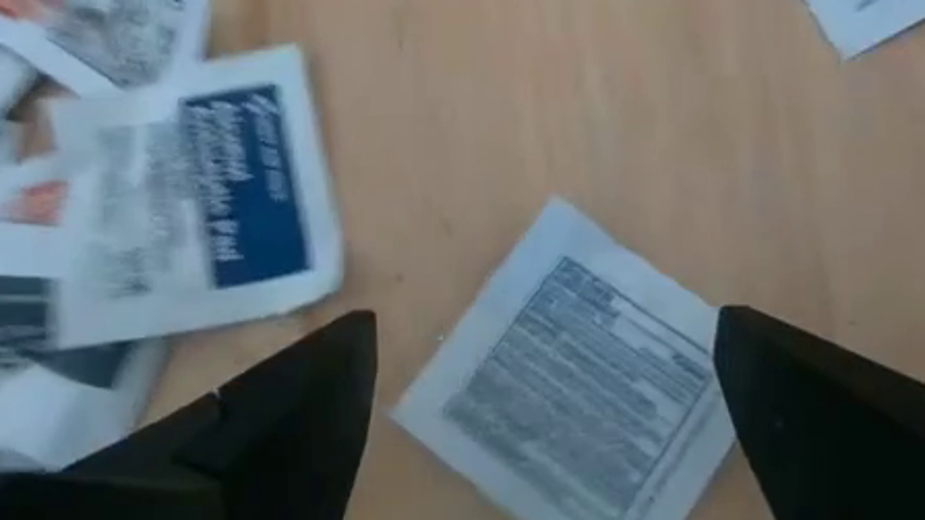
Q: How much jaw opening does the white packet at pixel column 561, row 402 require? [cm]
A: About 5.2 cm.
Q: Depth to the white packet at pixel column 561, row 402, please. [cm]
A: Approximately 11.9 cm.
